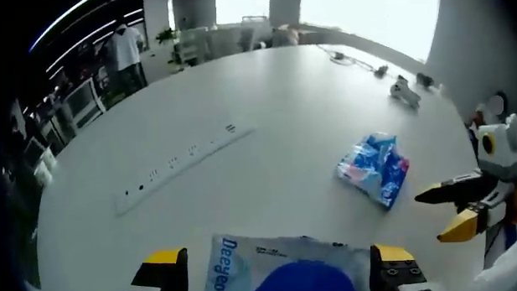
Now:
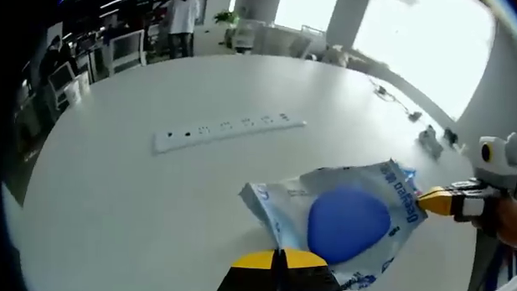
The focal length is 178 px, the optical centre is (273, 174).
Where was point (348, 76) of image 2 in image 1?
[303, 53]
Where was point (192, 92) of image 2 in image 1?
[139, 134]
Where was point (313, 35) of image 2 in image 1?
[257, 23]
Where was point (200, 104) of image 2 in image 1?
[148, 145]
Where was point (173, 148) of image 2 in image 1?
[132, 206]
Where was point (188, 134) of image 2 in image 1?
[141, 187]
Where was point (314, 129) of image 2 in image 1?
[268, 129]
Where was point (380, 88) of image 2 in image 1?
[337, 54]
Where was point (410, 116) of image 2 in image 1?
[375, 73]
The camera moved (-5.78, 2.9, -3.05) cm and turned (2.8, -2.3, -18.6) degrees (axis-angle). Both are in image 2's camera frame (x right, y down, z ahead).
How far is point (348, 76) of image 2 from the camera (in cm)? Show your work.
Same point in image 1: (303, 53)
Lens distortion: too large to triangulate
Depth ≈ 84.2 cm
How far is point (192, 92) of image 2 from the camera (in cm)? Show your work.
Same point in image 1: (139, 134)
Lens distortion: too large to triangulate
Depth ≈ 36.9 cm
